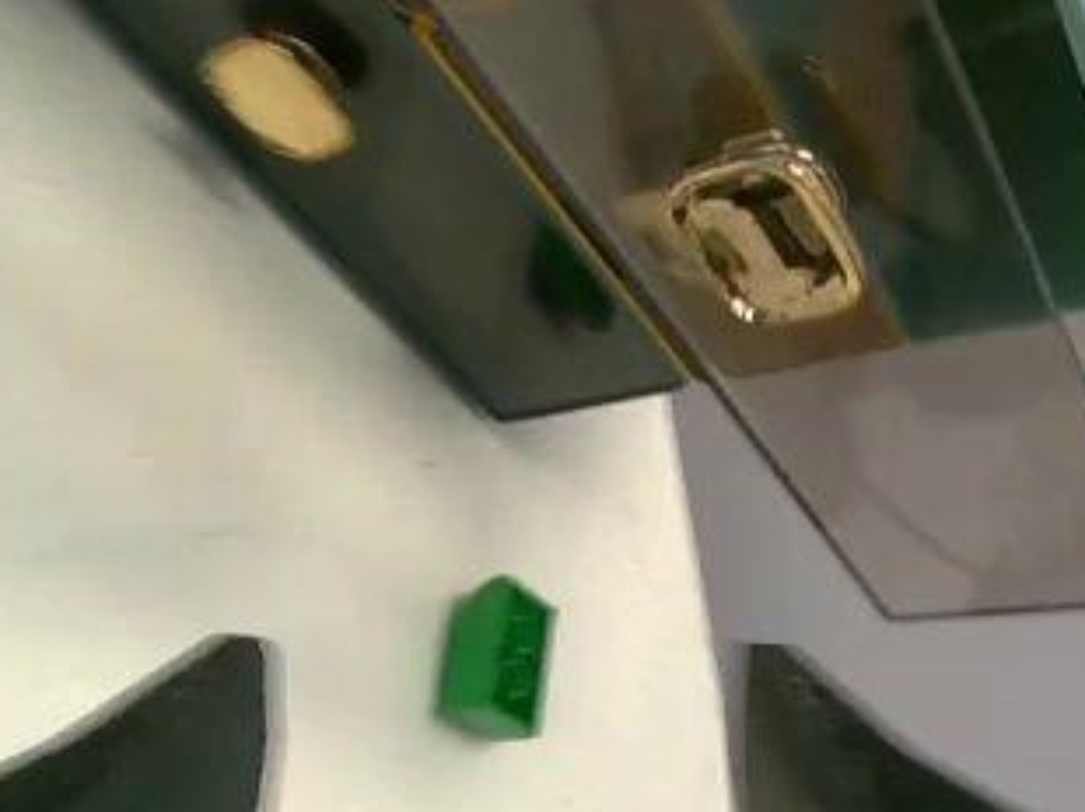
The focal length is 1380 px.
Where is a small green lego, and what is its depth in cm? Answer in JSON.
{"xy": [498, 628], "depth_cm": 45.8}
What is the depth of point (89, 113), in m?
0.364
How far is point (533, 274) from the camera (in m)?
0.430
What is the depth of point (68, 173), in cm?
35.6
